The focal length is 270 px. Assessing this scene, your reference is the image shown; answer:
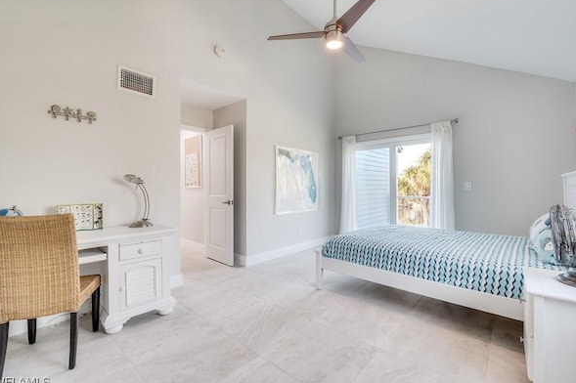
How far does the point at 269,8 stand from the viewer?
4036 mm

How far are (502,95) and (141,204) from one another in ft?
15.6

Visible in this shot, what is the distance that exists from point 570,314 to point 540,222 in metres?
1.60

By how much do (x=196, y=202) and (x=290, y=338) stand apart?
3590 mm

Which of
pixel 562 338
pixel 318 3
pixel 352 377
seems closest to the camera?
pixel 562 338

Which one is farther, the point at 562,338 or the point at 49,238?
the point at 49,238

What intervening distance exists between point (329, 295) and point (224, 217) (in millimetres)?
1941

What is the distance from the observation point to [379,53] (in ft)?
15.3

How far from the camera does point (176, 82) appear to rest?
308cm

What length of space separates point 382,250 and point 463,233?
1392mm

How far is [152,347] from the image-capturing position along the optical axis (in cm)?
196

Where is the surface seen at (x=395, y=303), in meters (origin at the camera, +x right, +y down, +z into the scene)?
(1.06, 1.09, 2.61)

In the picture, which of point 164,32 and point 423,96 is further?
point 423,96

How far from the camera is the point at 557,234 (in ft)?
4.77

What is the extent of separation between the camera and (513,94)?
11.3 ft

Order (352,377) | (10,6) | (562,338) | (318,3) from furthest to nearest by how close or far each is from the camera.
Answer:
(318,3), (10,6), (352,377), (562,338)

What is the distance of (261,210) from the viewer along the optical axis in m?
4.07

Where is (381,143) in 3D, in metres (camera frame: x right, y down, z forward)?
(1.70, -0.88, 4.75)

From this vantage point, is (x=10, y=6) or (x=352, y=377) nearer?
(x=352, y=377)

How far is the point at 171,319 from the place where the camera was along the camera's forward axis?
2.37m

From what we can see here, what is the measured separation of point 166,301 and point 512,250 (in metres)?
3.11

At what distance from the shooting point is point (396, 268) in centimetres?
242

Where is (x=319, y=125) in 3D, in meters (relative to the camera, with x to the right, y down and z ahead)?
(0.60, -1.27, 5.05)
